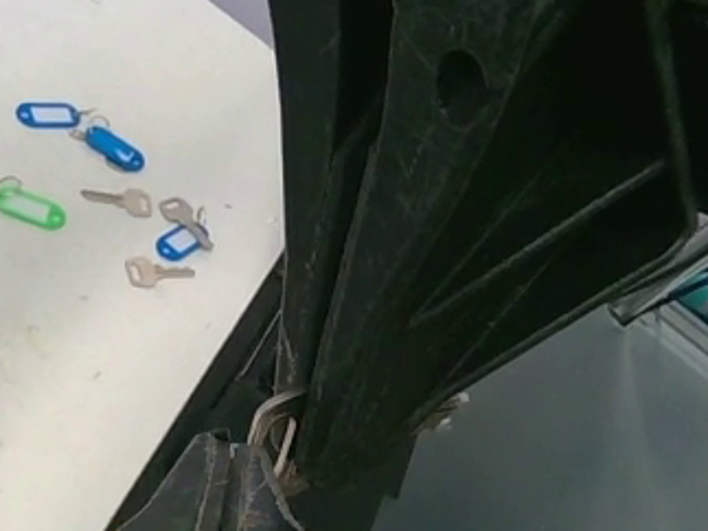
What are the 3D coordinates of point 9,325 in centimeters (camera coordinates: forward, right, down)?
(51.0, -21.1, 3.6)

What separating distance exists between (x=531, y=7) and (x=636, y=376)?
807mm

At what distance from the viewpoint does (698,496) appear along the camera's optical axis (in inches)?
31.39

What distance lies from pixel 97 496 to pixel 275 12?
0.411 m

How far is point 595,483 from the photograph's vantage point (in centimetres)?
72.7

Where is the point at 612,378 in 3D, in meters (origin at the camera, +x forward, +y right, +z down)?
(0.830, 0.241, 0.107)

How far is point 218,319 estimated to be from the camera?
60.6 centimetres

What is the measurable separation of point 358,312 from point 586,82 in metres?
0.047

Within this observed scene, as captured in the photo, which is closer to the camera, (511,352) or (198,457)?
(198,457)

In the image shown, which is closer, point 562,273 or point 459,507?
point 562,273

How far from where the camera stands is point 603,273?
155 millimetres

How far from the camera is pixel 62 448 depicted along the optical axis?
1.585ft

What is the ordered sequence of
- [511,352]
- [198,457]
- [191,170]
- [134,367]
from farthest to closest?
[191,170]
[134,367]
[511,352]
[198,457]

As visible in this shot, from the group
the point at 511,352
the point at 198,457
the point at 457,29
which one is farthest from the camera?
the point at 511,352

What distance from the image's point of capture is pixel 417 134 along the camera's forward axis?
0.117 metres

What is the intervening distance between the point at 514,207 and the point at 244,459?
0.192ft

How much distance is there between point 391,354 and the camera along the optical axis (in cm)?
14.2

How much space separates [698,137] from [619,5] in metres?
0.030

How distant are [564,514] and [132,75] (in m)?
0.493

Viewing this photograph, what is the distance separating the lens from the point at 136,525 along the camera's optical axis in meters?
0.098

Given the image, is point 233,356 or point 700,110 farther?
point 233,356

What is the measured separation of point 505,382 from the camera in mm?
737

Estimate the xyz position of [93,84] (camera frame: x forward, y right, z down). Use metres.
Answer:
(0.673, -0.204, -0.141)
